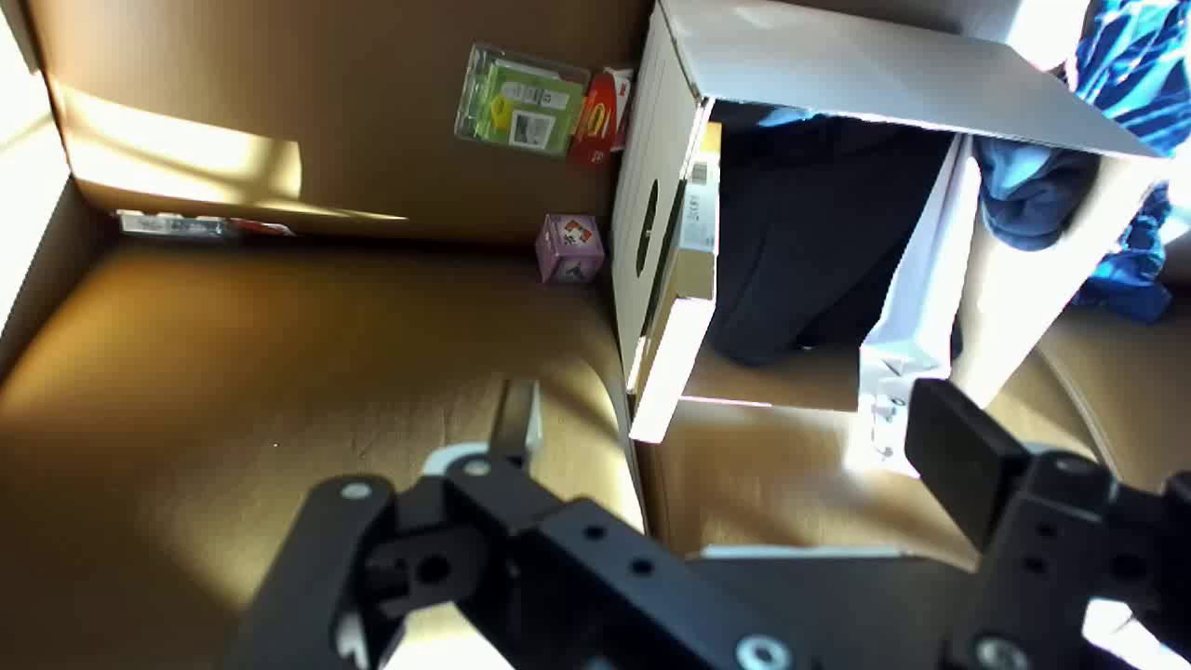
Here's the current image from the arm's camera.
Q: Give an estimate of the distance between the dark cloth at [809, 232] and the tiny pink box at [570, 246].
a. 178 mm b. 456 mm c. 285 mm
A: c. 285 mm
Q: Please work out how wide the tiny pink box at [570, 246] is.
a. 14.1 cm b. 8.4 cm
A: b. 8.4 cm
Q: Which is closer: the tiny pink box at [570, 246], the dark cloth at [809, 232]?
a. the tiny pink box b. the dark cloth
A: b. the dark cloth
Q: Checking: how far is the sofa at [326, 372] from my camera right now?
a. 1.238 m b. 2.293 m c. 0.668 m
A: c. 0.668 m
